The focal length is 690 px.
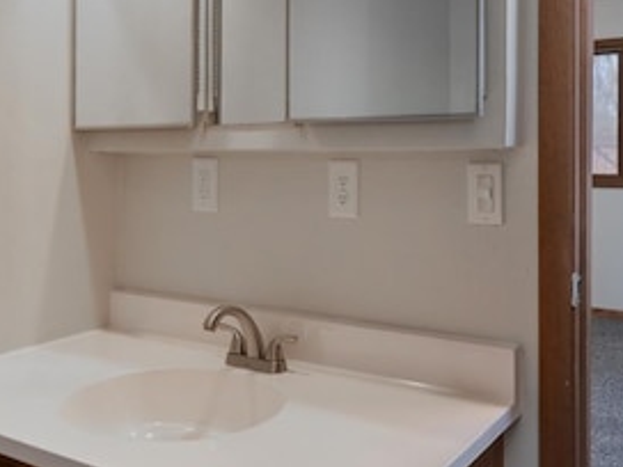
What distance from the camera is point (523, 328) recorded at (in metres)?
1.22

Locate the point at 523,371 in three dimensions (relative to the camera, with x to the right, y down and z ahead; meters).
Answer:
(0.38, 0.24, 1.22)

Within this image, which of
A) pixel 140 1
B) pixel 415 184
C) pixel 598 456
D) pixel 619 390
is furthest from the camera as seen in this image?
pixel 619 390

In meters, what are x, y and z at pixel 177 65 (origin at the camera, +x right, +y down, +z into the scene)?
(-0.29, -0.38, 1.52)

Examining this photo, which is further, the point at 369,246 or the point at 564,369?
the point at 369,246

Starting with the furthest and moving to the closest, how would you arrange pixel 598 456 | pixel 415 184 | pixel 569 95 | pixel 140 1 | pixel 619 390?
pixel 619 390, pixel 598 456, pixel 140 1, pixel 415 184, pixel 569 95

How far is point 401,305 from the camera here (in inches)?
54.1

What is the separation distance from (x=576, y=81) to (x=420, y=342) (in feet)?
1.85

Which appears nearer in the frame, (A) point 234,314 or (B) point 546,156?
(B) point 546,156

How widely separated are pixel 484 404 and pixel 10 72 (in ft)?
4.07

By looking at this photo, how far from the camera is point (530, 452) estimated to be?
122 centimetres

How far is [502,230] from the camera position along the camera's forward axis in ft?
4.00

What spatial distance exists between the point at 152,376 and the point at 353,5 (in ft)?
2.85

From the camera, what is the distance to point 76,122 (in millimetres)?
1720

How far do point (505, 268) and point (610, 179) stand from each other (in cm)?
413

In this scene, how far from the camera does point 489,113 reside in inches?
44.5

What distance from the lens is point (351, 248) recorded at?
4.69 ft

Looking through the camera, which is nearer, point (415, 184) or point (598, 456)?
point (415, 184)

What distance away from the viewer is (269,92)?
141 centimetres

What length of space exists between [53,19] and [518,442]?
1.39m

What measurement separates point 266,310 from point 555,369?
644 mm

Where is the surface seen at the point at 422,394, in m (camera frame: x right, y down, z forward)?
(0.21, 0.29, 1.29)

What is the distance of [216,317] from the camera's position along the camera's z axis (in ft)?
4.85
